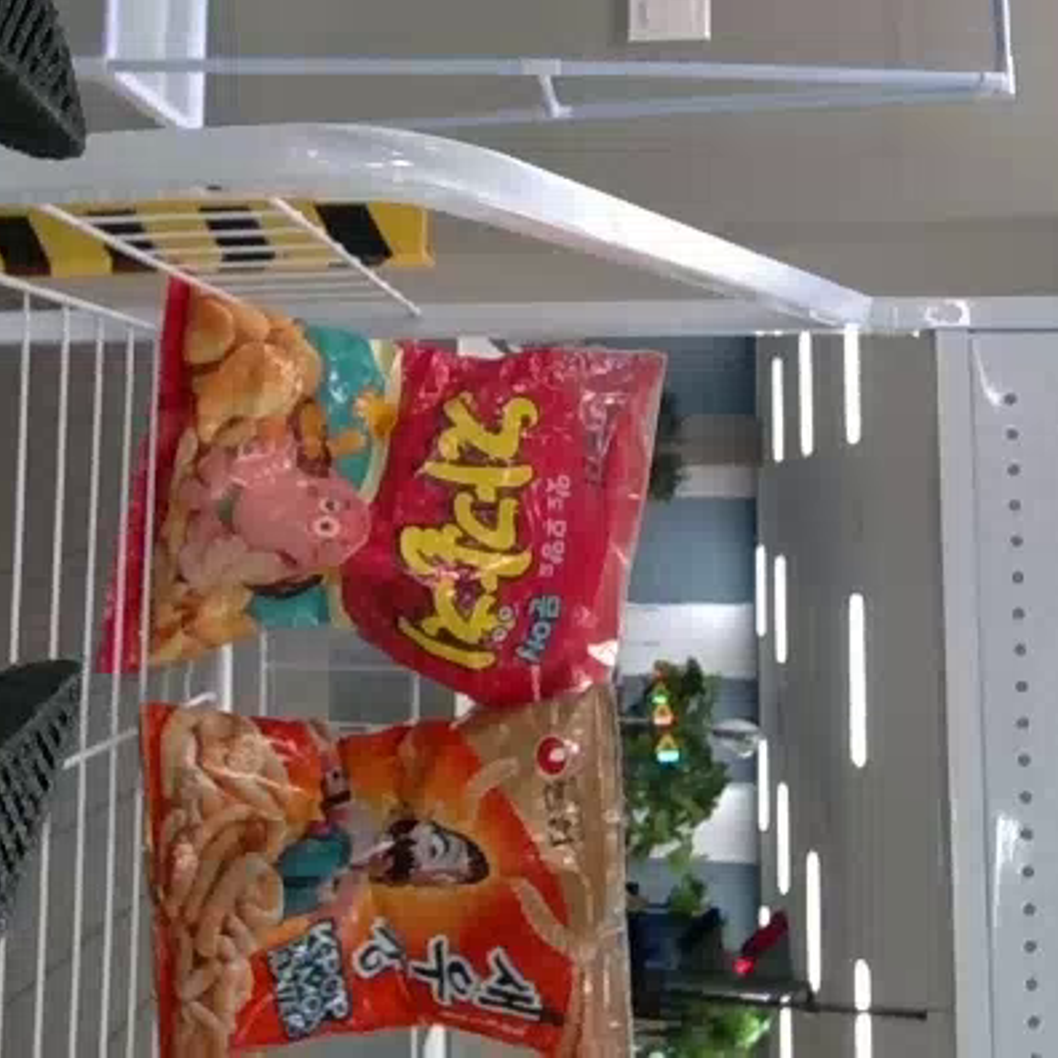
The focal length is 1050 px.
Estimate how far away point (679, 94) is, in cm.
150.5
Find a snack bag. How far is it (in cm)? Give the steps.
Location: (410, 872)
Endpoints: (152, 889), (624, 871)
Span in the image = √((624 − 152)² + (889 − 871)²) = 472 px
True span ≈ 19.6 cm
Distance = focal length × true span ÷ span in the image = 1050 × 19.6 ÷ 472 = 43.6 cm
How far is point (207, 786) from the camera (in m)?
0.430
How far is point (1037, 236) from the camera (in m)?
1.483
